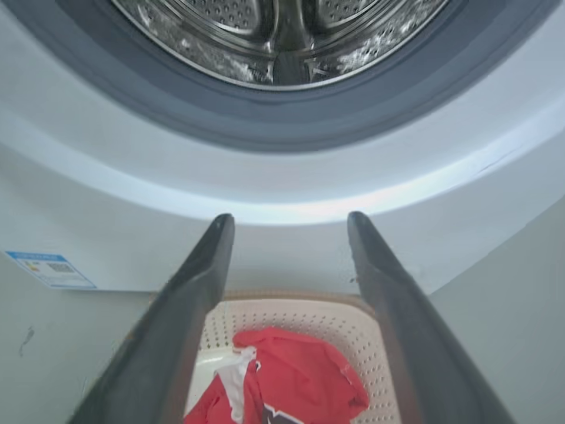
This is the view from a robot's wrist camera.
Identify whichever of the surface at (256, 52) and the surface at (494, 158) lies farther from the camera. The surface at (256, 52)
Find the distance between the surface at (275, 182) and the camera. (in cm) 28 centimetres
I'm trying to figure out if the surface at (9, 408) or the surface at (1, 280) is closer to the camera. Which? The surface at (9, 408)
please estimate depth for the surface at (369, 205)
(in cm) 29 centimetres
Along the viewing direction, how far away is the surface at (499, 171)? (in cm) 24 centimetres
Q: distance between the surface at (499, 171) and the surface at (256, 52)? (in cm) 47 centimetres
